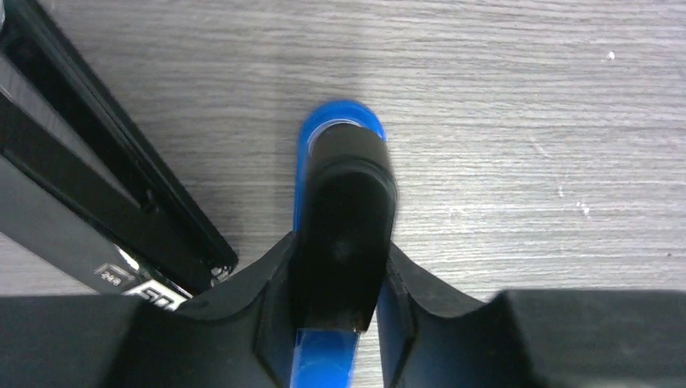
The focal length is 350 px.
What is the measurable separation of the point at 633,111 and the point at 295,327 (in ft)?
0.573

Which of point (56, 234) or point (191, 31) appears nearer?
point (56, 234)

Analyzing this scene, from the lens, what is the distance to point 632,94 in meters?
0.155

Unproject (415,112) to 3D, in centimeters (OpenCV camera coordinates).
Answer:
(3.1, -3.6, 14.9)

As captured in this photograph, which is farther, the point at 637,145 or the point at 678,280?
the point at 678,280

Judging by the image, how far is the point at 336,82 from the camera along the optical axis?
14.2 cm

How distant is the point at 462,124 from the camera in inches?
6.00

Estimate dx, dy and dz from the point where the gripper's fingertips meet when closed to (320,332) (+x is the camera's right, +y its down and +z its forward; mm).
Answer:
(-5, 29, -29)

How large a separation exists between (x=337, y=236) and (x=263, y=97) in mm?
72

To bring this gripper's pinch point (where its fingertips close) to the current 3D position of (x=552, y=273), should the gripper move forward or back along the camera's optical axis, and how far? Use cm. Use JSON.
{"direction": "forward", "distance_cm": 3.4}

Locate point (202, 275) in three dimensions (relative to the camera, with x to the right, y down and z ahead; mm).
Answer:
(-55, 31, 138)

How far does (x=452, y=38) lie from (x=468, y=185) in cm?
6.4

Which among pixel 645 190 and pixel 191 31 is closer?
pixel 191 31

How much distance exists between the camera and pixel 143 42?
0.429 feet

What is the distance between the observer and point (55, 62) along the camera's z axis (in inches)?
4.83

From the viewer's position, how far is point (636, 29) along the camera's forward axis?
5.73 inches

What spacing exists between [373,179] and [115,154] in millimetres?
103

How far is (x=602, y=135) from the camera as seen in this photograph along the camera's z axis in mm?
160

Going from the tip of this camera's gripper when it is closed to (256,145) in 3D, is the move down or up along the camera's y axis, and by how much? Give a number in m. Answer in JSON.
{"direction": "up", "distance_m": 0.039}

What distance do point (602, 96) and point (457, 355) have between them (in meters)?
0.157

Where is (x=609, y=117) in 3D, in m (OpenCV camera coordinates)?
(0.122, -0.036, 0.157)

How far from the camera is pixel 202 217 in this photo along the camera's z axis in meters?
0.151

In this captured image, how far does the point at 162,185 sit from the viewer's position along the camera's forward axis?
0.459ft

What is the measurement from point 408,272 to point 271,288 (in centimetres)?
3.7

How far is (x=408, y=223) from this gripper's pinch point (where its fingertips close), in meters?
0.038

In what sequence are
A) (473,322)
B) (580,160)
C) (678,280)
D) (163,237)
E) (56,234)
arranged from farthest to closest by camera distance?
(678,280), (580,160), (163,237), (56,234), (473,322)

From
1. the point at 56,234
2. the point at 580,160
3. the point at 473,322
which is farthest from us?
the point at 580,160
